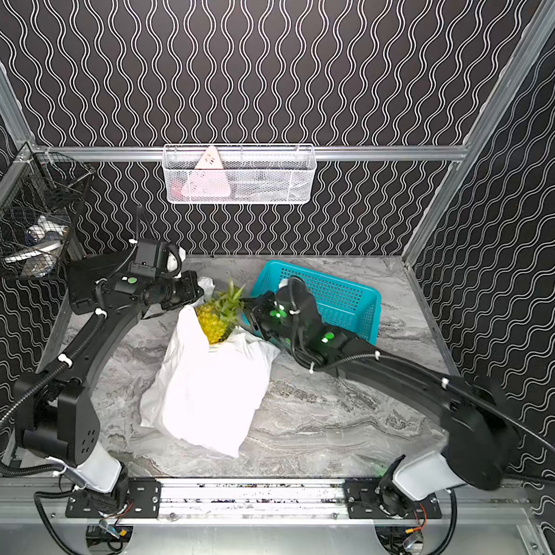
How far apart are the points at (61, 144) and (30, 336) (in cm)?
54.1
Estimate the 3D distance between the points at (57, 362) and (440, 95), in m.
1.040
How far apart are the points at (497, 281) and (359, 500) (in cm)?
96.0
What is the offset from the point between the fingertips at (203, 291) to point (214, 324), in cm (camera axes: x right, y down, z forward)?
2.8, 7.8, -3.8
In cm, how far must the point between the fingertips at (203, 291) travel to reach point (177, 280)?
12.2
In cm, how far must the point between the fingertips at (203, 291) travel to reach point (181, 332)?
13.1
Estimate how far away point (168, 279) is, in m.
0.723
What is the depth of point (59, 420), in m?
0.442
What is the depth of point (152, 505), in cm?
75.0
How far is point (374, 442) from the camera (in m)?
0.844
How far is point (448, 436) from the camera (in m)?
0.450
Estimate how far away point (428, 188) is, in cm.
106.1
